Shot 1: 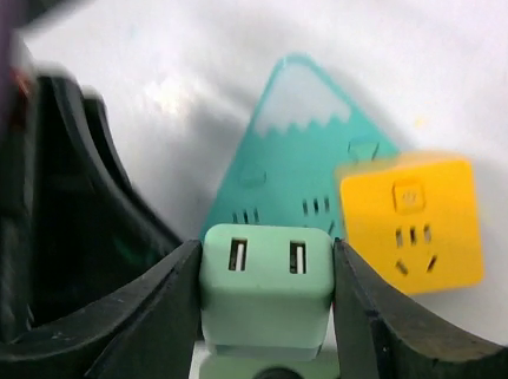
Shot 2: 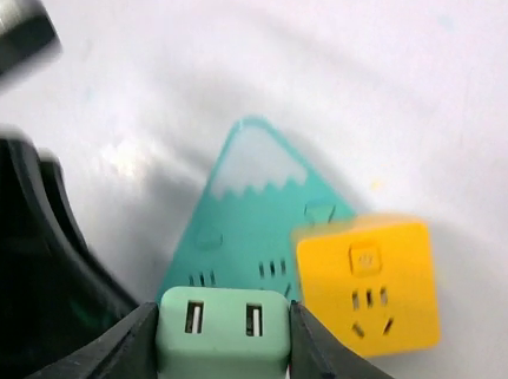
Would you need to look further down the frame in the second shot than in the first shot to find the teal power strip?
yes

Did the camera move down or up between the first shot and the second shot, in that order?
up

